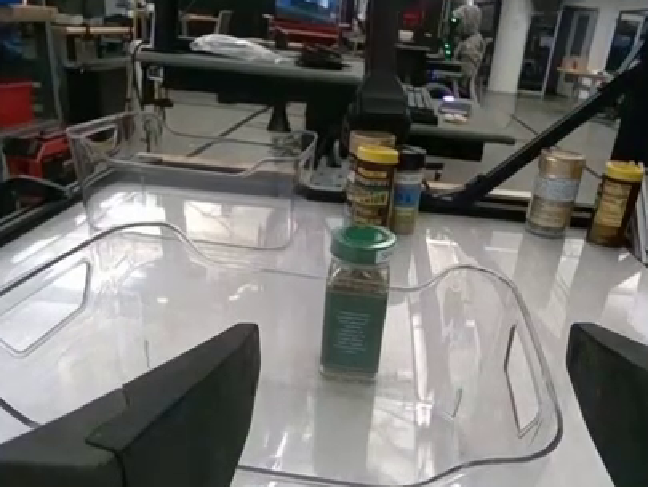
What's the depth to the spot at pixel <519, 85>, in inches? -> approximately 150.9 in
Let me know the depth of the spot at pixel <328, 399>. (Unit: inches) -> approximately 13.9 in
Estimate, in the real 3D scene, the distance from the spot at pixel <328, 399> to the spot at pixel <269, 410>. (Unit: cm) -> approximately 4.1 cm
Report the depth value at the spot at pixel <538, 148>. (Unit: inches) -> approximately 27.5 in
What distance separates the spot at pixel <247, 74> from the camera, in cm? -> approximately 111.0 cm
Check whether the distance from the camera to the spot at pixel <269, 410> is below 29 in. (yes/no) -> yes
